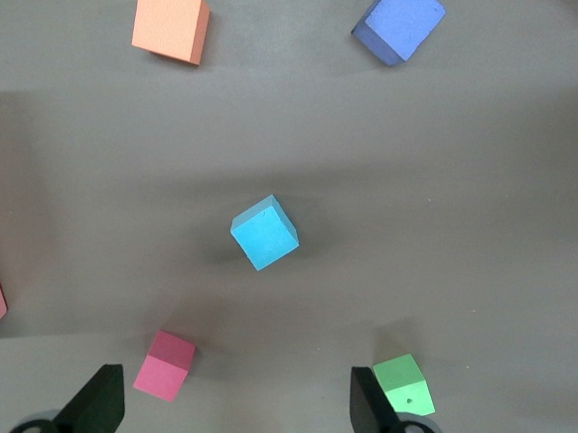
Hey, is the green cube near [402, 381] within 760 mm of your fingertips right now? yes
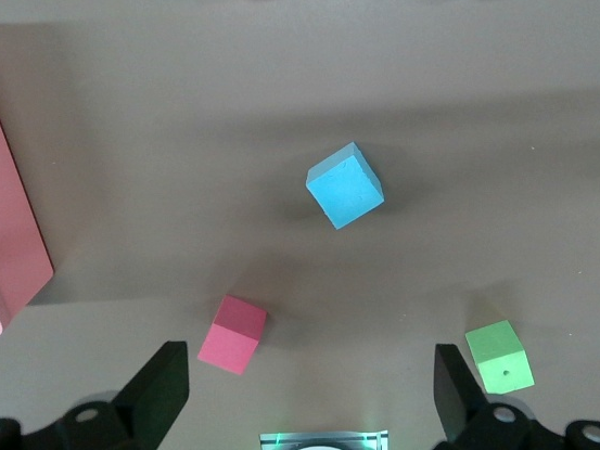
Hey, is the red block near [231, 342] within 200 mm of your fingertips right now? no
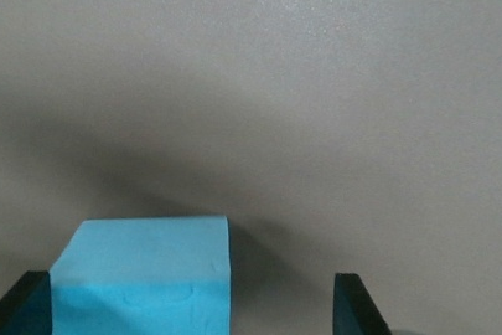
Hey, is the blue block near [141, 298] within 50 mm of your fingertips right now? yes
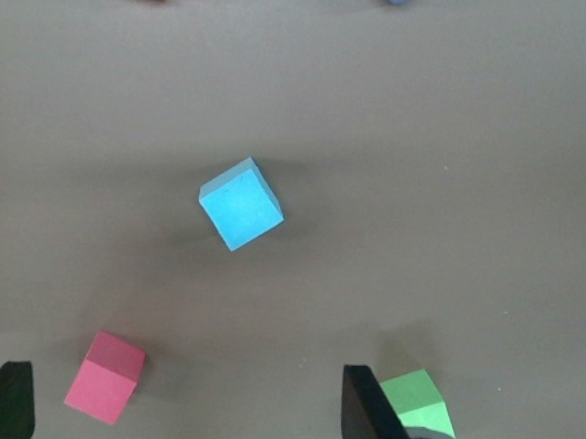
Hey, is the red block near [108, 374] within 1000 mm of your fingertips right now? yes
